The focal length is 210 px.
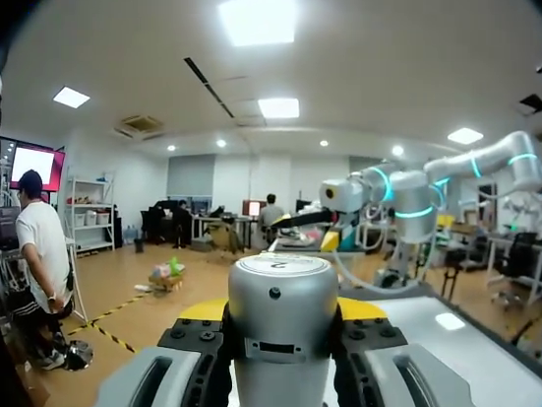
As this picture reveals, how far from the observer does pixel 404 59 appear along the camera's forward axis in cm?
146.3

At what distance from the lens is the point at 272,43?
163.0 cm

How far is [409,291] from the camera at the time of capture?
57.5 centimetres

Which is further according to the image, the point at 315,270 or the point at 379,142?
the point at 379,142

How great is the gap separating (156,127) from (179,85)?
1.73 meters

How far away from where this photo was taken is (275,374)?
0.218 feet

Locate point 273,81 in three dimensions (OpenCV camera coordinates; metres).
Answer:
(0.012, -1.566, 2.348)

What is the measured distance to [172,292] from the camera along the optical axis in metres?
2.16

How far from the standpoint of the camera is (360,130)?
3.57 m

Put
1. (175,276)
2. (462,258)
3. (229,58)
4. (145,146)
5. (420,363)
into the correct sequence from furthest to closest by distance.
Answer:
(145,146) > (462,258) > (175,276) > (229,58) > (420,363)

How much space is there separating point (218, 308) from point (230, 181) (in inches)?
202.36

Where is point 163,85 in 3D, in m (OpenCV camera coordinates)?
(-1.472, -1.591, 2.214)

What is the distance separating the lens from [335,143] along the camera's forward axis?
4.27m

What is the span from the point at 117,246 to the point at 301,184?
4.61 metres

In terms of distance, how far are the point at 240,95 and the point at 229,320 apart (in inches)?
122.49

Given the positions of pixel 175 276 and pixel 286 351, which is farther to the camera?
pixel 175 276

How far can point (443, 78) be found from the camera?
1.47 m

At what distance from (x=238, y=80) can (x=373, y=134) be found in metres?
2.77

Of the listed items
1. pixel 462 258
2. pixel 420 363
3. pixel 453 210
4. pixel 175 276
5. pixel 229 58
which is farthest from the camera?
pixel 453 210

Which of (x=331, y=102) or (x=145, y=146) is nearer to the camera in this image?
(x=331, y=102)

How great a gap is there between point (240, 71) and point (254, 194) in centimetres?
316.0

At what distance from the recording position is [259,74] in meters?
2.20

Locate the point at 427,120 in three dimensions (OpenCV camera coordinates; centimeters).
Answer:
(261.0, -144.7, 259.4)
